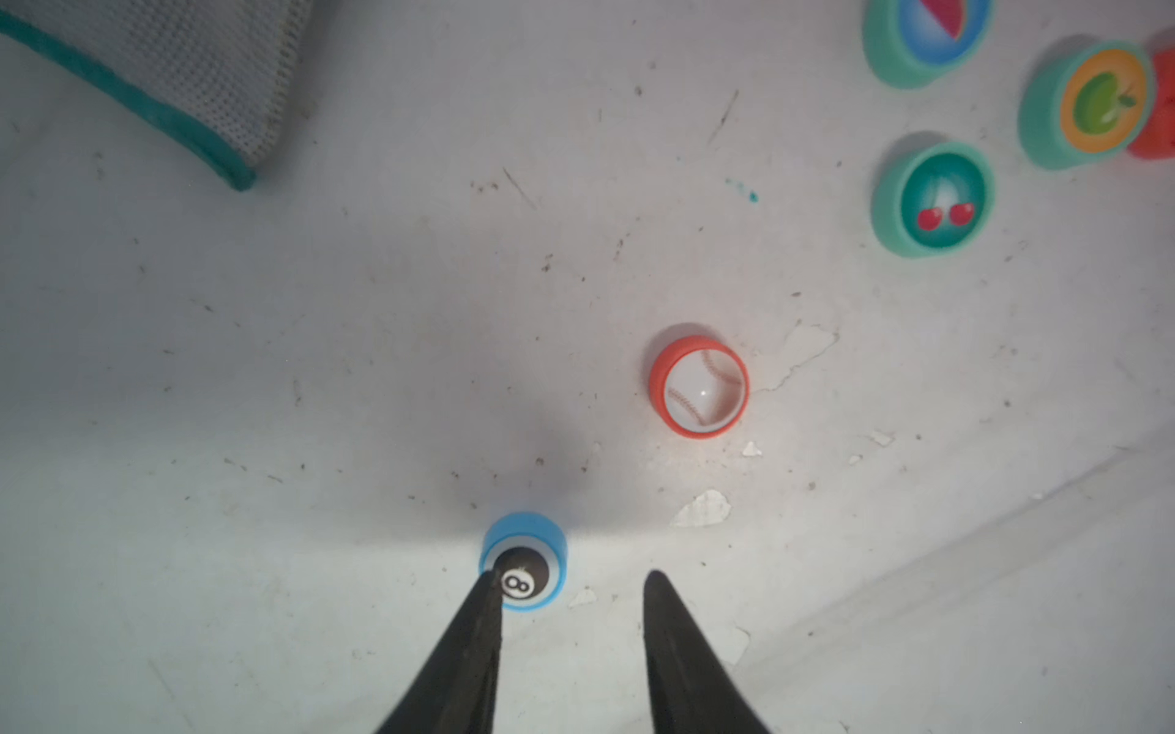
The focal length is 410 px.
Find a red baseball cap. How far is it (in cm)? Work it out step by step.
Pixel: (699, 387)
Opposite edges: (658, 356), (740, 419)
Apparent size = √((740 - 658)² + (419 - 356)²) = 103 px
Actual size ≈ 2.8 cm
Distance = focal length · actual size / apparent size = 410 · 2.8 / 103 = 11.1 cm
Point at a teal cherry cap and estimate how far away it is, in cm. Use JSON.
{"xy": [935, 200], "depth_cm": 10.4}
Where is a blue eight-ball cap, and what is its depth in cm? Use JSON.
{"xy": [524, 563], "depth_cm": 11.5}
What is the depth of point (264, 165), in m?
0.103
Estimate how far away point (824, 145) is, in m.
0.107
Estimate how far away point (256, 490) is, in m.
0.120
